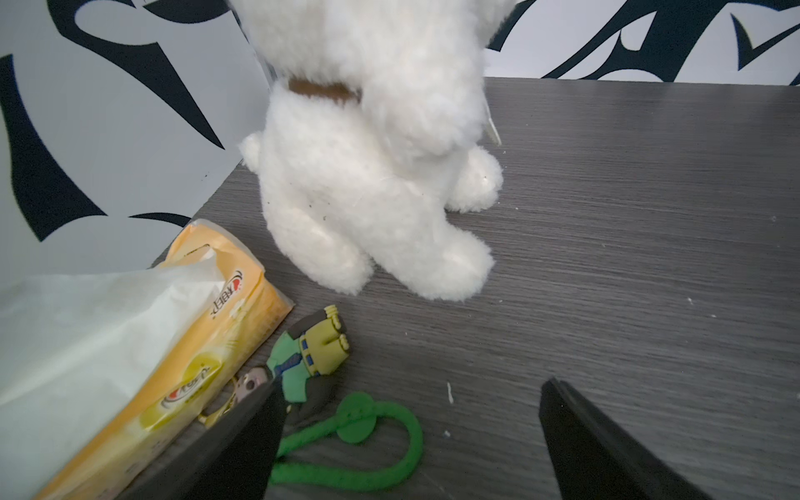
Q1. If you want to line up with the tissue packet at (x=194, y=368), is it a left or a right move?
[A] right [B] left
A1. [B]

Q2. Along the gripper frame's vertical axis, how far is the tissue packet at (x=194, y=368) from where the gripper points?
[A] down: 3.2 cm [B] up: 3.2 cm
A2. [A]

